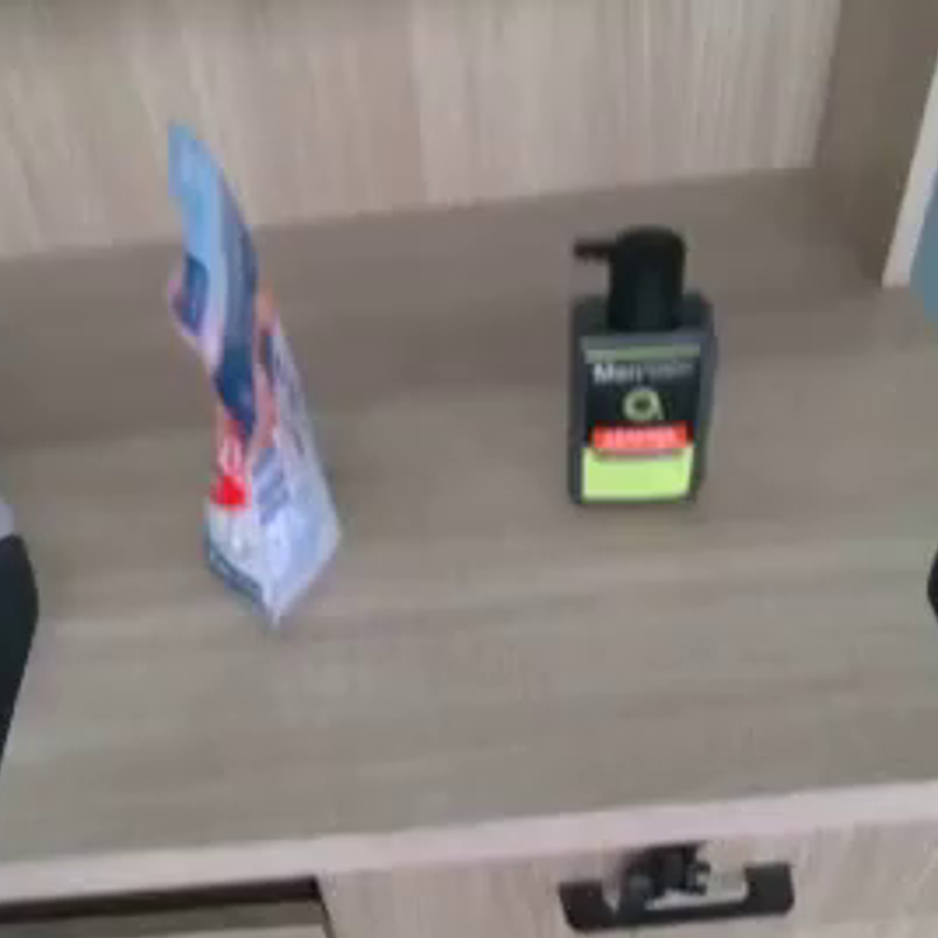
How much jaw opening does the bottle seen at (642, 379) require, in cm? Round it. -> ~6 cm
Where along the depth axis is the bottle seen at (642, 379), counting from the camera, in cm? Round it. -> ~52 cm
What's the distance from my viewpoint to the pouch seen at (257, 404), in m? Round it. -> ~0.47 m
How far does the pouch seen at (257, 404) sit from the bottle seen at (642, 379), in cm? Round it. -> ~18 cm
